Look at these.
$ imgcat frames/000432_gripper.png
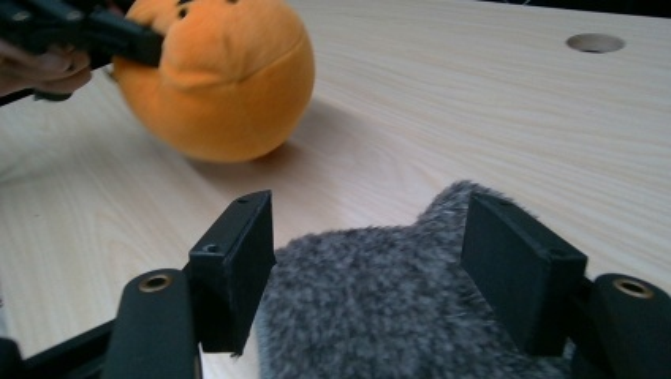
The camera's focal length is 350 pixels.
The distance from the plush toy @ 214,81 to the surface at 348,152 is 4.6 inches.
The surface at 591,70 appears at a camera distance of 12.1 inches.
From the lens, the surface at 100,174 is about 12.1 inches away.
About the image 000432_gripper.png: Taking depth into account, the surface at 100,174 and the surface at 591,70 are 17.8 inches apart.
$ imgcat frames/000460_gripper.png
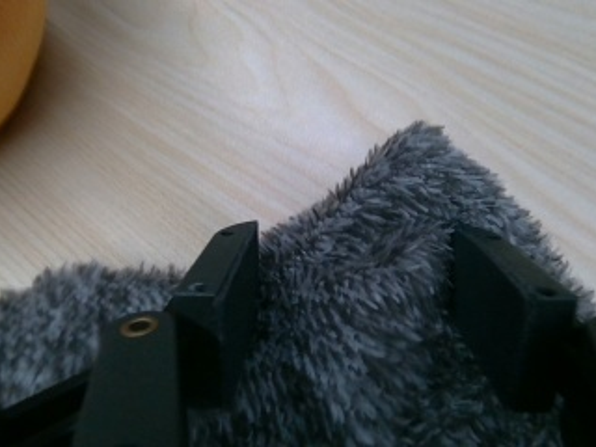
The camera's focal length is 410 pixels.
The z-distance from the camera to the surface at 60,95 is 5.7 inches.
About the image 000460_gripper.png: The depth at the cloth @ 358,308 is 3.4 inches.
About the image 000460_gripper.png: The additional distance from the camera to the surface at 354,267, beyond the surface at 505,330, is 0.8 inches.
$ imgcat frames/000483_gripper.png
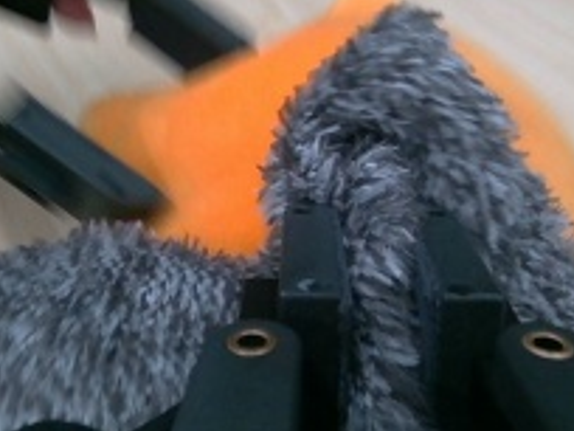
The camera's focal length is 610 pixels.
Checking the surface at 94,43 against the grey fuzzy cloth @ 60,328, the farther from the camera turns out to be the surface at 94,43.
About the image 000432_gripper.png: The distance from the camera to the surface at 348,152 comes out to 10.8 inches.
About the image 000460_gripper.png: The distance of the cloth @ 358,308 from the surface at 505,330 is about 1.1 inches.
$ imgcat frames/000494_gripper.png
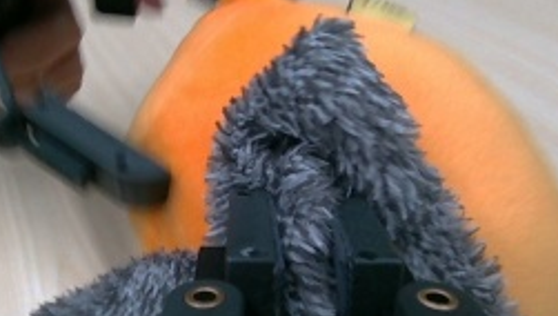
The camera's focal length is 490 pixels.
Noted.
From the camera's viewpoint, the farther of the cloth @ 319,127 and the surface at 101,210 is the surface at 101,210.
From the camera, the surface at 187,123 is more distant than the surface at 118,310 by 2.0 inches.
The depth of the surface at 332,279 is 3.2 inches.
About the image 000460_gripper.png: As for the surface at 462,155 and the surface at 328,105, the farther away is the surface at 328,105.
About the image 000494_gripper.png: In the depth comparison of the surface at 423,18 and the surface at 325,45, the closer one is the surface at 325,45.
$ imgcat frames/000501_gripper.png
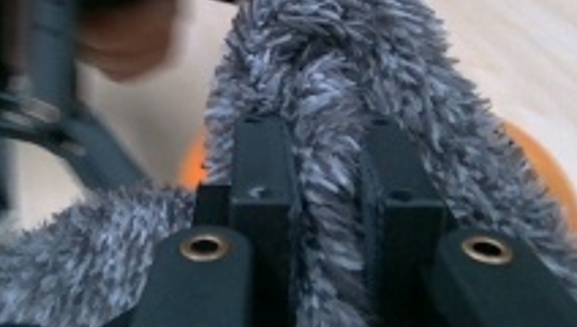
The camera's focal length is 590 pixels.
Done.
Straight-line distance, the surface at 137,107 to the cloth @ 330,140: 9.8 inches.
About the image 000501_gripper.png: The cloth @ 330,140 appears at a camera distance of 3.7 inches.
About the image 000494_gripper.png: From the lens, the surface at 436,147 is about 3.9 inches away.
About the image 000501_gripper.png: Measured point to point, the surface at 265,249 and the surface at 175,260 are 0.5 inches apart.
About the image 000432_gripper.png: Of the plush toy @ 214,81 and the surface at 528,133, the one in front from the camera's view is the plush toy @ 214,81.
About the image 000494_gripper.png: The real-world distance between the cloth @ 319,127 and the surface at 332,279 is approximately 1.2 inches.
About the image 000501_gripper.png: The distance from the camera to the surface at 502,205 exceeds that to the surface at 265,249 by 0.8 inches.
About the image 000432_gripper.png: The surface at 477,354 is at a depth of 5.1 inches.
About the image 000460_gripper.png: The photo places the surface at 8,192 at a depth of 5.1 inches.
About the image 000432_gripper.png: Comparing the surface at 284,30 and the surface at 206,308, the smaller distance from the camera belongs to the surface at 206,308.
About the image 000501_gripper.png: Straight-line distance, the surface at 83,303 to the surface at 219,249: 1.1 inches.
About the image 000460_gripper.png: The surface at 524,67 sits 5.7 inches from the camera.
